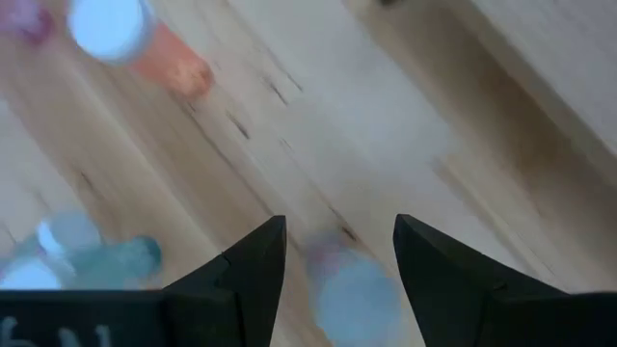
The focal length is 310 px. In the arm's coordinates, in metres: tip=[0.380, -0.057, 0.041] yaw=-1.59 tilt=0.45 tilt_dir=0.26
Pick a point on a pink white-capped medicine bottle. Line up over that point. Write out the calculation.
Pink white-capped medicine bottle: at (335, 258)
Going straight down, the gripper lands at: (346, 218)
Error right in the picture ≈ -0.005 m
Error up in the picture ≈ -0.020 m
Picture right, in the arm's axes = (cos(yaw), sin(yaw)) = (cos(-1.59), sin(-1.59)) = (-0.019, -1.000)
Picture up, in the arm's axes = (-sin(yaw), cos(yaw)) = (1.000, -0.019)
Move = error right × picture right + error up × picture up = -0.005 × (-0.019, -1.000) + (-0.020) × (1.000, -0.019) = (-0.020, 0.005) m
Goal = tip + move = (0.380, -0.057) + (-0.020, 0.005) = (0.360, -0.052) m
Distance to move = √((-0.020)² + 0.005²) = 0.021 m
Already lined up (within 0.02 m)? 0.021 ≥ 0.02, so no
